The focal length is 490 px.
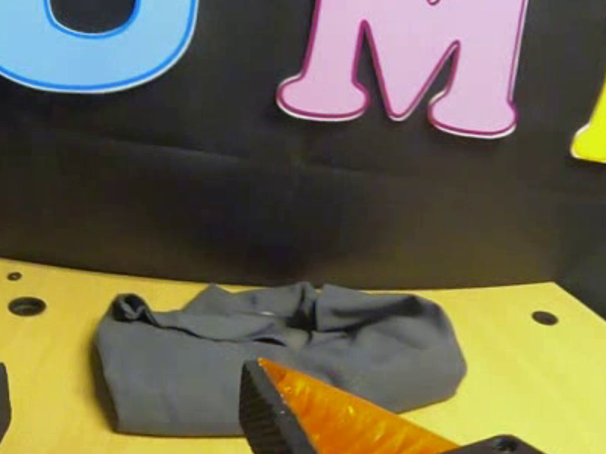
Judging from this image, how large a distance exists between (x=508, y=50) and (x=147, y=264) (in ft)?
2.022

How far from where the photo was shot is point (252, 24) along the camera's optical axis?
50.4cm

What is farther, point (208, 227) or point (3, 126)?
point (208, 227)

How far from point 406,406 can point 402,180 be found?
1.082 feet

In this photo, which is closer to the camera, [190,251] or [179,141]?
[179,141]

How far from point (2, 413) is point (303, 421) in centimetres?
9.4

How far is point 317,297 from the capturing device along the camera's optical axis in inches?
26.34

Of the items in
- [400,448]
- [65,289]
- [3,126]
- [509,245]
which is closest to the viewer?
[400,448]

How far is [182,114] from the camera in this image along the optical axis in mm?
549

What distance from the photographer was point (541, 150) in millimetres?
674

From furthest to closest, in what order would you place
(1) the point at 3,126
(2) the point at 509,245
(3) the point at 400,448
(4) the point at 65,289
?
(2) the point at 509,245, (4) the point at 65,289, (1) the point at 3,126, (3) the point at 400,448

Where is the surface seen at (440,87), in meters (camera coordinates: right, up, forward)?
(0.185, 0.189, 0.586)

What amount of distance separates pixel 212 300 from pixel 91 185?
251 mm

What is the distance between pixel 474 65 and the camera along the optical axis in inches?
22.67

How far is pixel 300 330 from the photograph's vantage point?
2.122ft

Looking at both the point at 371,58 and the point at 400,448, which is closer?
the point at 400,448

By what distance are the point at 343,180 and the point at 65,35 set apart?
40.6 centimetres

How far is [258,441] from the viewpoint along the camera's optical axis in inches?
5.42

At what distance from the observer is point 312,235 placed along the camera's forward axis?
698 mm

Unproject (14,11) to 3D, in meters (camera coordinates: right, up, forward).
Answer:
(-0.313, 0.278, 0.424)

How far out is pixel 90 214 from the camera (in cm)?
62.3

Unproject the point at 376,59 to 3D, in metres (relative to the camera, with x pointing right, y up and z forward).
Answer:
(0.098, 0.217, 0.549)

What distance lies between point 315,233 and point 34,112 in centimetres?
42.5
